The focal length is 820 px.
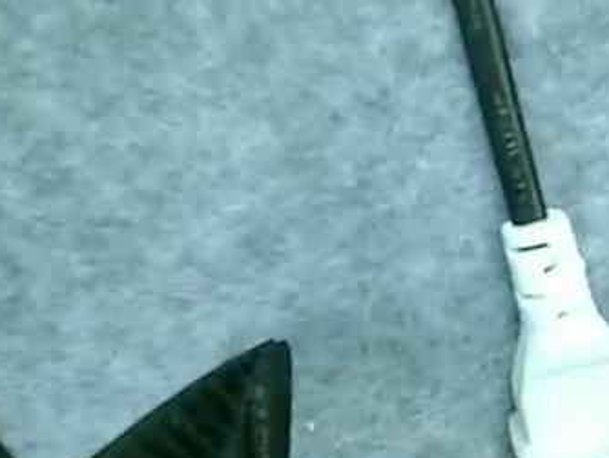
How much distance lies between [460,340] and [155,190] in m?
0.05

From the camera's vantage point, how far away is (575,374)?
0.12 meters

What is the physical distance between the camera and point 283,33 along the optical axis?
114 millimetres

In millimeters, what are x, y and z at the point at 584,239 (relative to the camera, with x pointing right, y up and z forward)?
(42, -2, 123)

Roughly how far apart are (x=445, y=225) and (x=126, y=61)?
0.05m

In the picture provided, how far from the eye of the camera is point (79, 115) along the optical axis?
120 mm

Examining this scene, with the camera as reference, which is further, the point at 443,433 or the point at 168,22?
the point at 443,433

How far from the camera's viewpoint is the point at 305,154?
12.0 cm

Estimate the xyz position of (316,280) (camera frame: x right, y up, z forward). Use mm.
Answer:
(2, -8, 128)

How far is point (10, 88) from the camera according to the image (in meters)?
0.12

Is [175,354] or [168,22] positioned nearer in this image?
[168,22]

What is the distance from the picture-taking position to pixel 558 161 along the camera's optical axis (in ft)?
0.39

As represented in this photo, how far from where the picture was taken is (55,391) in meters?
0.14

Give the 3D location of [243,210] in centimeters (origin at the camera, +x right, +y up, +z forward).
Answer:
(-0.9, 0.3, 12.5)

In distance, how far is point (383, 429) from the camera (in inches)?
5.46

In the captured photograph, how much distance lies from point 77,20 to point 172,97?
1.6 cm

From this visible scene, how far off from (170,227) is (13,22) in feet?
0.12

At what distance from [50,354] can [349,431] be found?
51 mm

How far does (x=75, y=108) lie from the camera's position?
0.12m

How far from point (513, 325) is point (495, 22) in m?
0.05

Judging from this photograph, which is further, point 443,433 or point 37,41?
point 443,433
